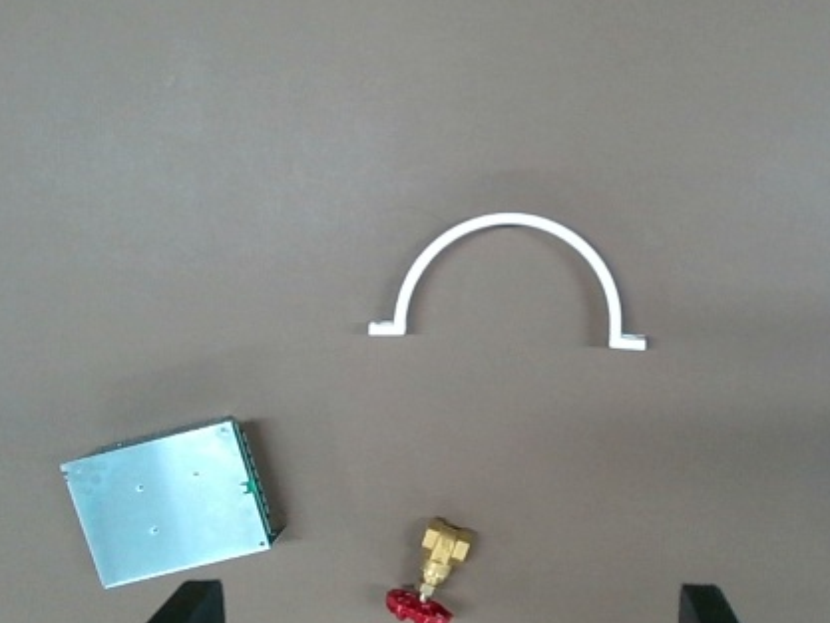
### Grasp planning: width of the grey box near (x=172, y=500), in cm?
Approximately 13.2cm.

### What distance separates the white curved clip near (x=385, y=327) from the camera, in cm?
It's 54.9cm away.

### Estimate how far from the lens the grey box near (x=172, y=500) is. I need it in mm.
I'd say 554mm.

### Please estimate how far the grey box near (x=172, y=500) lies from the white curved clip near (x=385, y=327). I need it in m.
The distance is about 0.199m.

